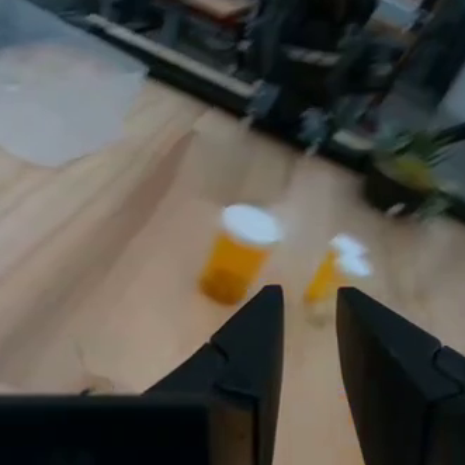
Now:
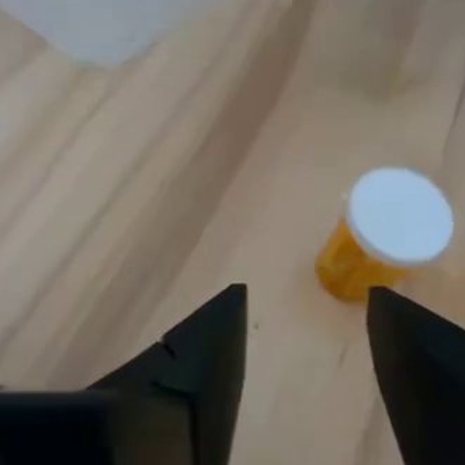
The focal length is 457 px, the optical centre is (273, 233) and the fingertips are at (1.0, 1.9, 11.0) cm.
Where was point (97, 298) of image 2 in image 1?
[43, 287]
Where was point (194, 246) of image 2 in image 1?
[113, 265]
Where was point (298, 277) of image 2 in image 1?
[187, 286]
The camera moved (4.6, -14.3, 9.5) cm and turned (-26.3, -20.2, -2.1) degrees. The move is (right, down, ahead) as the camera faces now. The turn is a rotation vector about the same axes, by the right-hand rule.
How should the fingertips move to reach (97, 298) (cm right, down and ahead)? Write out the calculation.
In image 1: (43, 287)
Lens distortion: small
With the camera's turn undone = (43, 287) rotated by (26.3, 20.2, 2.1) degrees = (218, 69)
Parallax in y = 69 − 298 = -229 px
Pixels from centre = 69 − 233 = -164 px
Depth = (focal length × move down − pixels from centre × move ahead) / parallax = (457 × (-14.3) − (-164) × 9.5) / (-229) = (-6535.1 − (-1558)) / (-229) = -4977.1 / (-229) = 21.7 cm
Right of the camera = (x − centre x) × depth / focal length = (97 − 273) × 21.7 / 457 = -8.4 cm
Down from the camera = (y − centre y) × depth / focal length = (298 − 233) × 21.7 / 457 = 3.1 cm
From the fingertips = (right, down, depth) − fingertips = (-8.4, 3.1, 21.7) − (1.0, 1.9, 11.0) = (-9.4, 1.2, 10.7) cm
Is that point where the fingertips would close? no
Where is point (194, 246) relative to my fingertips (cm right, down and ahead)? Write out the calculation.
In image 1: (113, 265)
Lens distortion: small
With the camera's turn undone = (113, 265) rotated by (26.3, 20.2, 2.1) degrees = (280, 45)
Parallax in y = 45 − 246 = -201 px
Pixels from centre = 45 − 233 = -188 px
Depth = (focal length × move down − pixels from centre × move ahead) / parallax = (457 × (-14.3) − (-188) × 9.5) / (-201) = (-6535.1 − (-1786)) / (-201) = -4749.1 / (-201) = 23.6 cm
Right of the camera = (x − centre x) × depth / focal length = (194 − 273) × 23.6 / 457 = -4.1 cm
Down from the camera = (y − centre y) × depth / focal length = (246 − 233) × 23.6 / 457 = 0.7 cm
From the fingertips = (right, down, depth) − fingertips = (-4.1, 0.7, 23.6) − (1.0, 1.9, 11.0) = (-5.1, -1.2, 12.6) cm
Is that point where the fingertips would close? no
